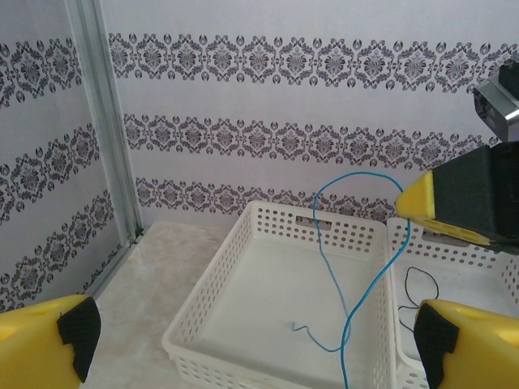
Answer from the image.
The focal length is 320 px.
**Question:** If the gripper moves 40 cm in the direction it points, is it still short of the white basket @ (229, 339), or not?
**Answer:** no

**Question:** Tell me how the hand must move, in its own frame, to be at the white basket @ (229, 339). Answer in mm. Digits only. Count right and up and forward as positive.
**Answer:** -37, -308, 246

